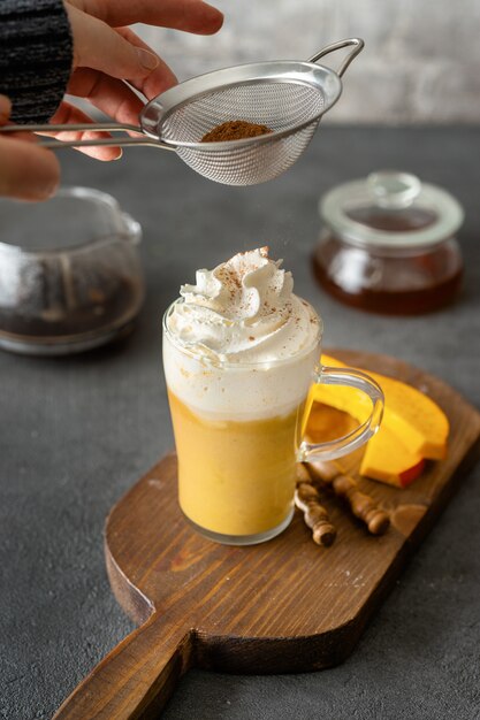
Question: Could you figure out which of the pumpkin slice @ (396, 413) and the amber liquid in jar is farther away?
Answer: The amber liquid in jar is further.

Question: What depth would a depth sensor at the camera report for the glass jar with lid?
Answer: 92.6 cm from the camera.

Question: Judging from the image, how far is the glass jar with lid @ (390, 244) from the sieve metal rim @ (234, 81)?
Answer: 22.2 cm

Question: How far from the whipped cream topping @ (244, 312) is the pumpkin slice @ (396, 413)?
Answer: Approximately 13.5 cm.

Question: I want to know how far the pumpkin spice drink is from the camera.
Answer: 67.3 cm or so.

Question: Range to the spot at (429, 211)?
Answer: 96.5 cm from the camera.

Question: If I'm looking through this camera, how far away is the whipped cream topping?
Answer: Roughly 67.6 cm.

